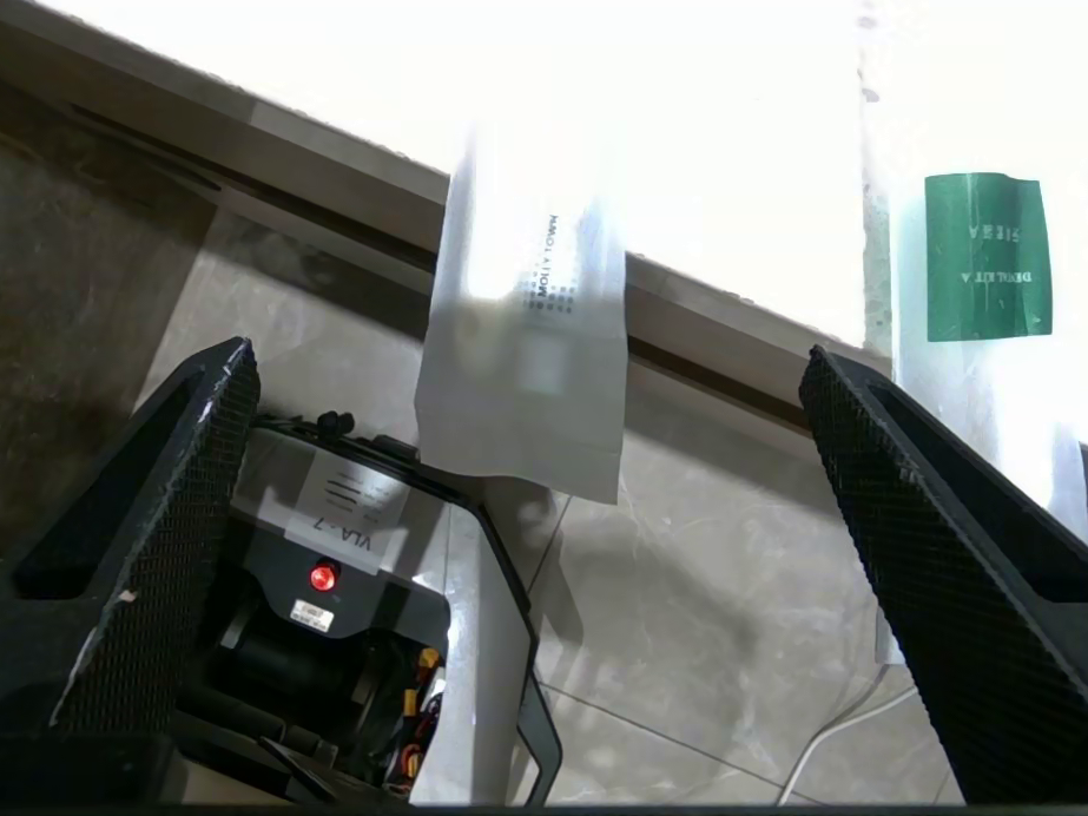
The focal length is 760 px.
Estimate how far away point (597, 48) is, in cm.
13.4
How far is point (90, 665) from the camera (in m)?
0.066
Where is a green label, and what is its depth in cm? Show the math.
Pixel: (987, 224)
Endpoints: (987, 173), (990, 338)
Span in pixels = √((990 − 987)² + (338 − 173)²) = 165 px
Physical span ≈ 2.8 cm
Distance = focal length × physical span ÷ span in pixels = 760 × 2.8 ÷ 165 = 12.9 cm
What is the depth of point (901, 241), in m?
0.135
